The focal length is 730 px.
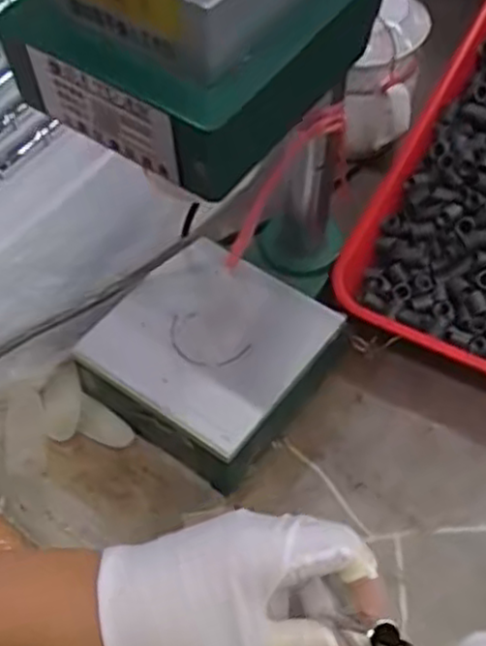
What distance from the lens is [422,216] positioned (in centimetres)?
50.5

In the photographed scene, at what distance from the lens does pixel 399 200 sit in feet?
1.682

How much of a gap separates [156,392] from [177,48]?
8.82 inches

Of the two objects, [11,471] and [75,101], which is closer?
[75,101]

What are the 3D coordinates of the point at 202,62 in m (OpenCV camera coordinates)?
(-0.013, -0.080, 0.243)

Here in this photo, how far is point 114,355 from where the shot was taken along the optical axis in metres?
0.442

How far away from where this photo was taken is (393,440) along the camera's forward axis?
459mm

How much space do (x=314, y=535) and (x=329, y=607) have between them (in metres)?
0.058

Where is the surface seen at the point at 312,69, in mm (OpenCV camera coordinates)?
(24, -87, 272)

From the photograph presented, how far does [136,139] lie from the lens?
0.858ft

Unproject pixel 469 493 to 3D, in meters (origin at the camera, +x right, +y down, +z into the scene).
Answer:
(0.138, 0.105, 0.436)

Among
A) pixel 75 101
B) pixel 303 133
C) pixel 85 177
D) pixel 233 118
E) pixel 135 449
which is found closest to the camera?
pixel 233 118

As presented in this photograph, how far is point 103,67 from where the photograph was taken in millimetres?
268

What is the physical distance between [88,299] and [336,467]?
0.188 meters

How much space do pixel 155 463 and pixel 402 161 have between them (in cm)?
26.7

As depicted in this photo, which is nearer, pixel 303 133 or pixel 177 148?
pixel 177 148

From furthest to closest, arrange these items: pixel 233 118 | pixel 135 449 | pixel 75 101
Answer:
pixel 135 449, pixel 75 101, pixel 233 118

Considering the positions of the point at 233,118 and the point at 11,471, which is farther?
the point at 11,471

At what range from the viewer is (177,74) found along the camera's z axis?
0.250m

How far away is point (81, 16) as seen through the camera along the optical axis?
0.263 meters

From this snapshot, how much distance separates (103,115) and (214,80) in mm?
43

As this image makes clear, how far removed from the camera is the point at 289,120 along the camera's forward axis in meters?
0.277

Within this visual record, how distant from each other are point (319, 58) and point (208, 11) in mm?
58
